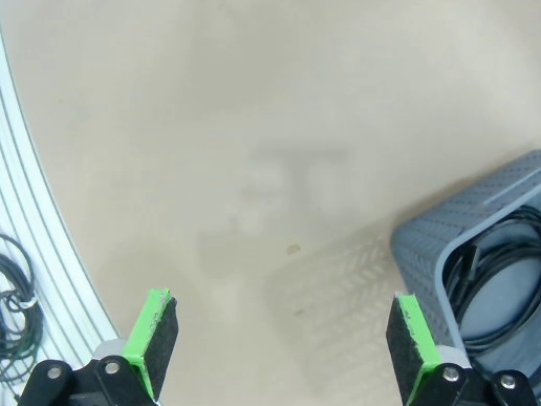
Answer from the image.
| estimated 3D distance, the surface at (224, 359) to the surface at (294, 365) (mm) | 66 |
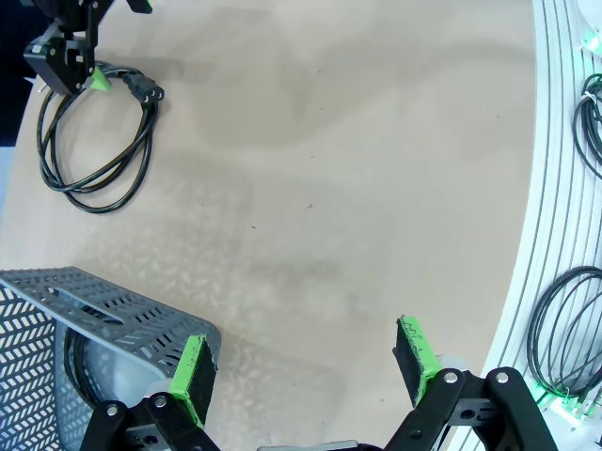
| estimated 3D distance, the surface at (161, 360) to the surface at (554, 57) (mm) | 676 |
